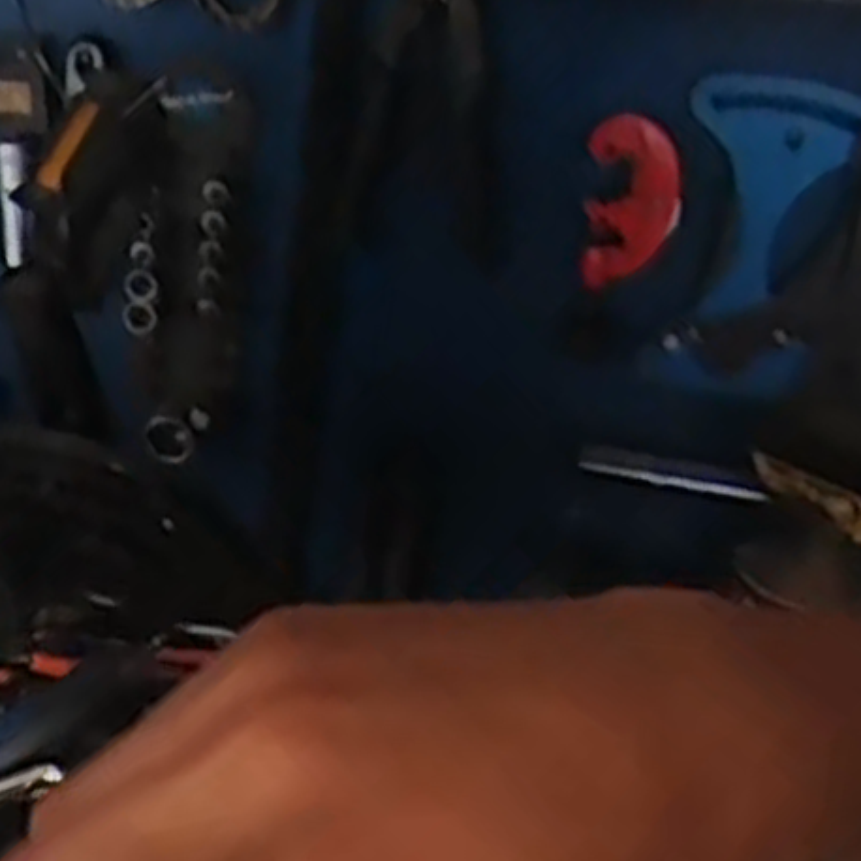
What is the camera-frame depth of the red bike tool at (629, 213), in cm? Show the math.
Edges: (626, 112), (616, 283)
Physical span across the line of sight ≈ 10.1 cm
Span in the image = √((626 − 616)² + (283 − 112)²) = 171 px
Focal length ≈ 1400 px
Depth = focal length × physical span ÷ span in the image = 1400 × 10.1 ÷ 171 = 82.7 cm
